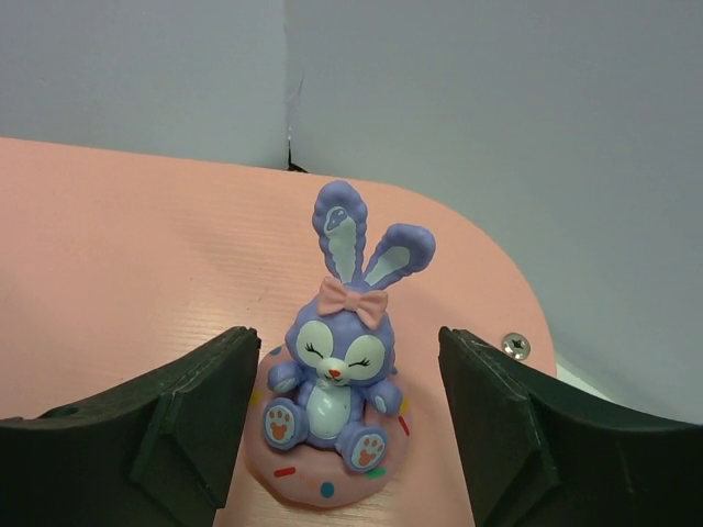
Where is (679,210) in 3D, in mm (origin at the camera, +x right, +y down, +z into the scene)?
(311, -49, 403)

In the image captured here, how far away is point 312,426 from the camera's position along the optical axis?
0.453 ft

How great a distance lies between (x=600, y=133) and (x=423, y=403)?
36.7 cm

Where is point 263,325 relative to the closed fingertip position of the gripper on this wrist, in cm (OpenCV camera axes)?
(-3.4, 0.9, 3.7)

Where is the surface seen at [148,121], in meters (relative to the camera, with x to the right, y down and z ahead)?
(-0.250, -0.176, 0.536)

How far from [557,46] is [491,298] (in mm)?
313

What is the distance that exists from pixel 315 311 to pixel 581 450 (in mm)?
88

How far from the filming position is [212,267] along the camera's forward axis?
0.654 ft

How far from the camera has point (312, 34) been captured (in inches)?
23.16

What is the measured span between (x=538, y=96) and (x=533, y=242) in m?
0.182

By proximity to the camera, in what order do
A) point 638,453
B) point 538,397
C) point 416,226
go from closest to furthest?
point 638,453 < point 538,397 < point 416,226

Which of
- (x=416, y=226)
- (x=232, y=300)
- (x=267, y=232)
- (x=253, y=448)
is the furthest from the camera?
(x=267, y=232)

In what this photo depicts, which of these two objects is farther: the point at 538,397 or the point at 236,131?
the point at 236,131

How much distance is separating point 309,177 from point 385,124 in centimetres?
39.4

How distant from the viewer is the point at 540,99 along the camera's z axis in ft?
1.414

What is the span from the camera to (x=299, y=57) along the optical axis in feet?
2.068

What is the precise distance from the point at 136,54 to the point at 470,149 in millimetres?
397

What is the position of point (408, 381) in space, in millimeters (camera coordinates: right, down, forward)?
(24, 49, 178)

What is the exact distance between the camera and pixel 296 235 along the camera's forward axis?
0.213 meters

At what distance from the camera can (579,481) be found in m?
0.064

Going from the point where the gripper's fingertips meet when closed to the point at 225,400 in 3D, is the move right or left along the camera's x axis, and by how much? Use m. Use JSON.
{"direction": "left", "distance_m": 0.031}

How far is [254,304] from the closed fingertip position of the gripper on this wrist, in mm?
57

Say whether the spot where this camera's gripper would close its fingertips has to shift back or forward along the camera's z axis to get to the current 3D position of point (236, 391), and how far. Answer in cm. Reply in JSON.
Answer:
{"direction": "back", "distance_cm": 1.9}

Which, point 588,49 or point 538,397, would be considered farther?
point 588,49

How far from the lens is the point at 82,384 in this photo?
0.166 metres

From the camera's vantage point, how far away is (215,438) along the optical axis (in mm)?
111

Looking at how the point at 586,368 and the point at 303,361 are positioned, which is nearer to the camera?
the point at 303,361
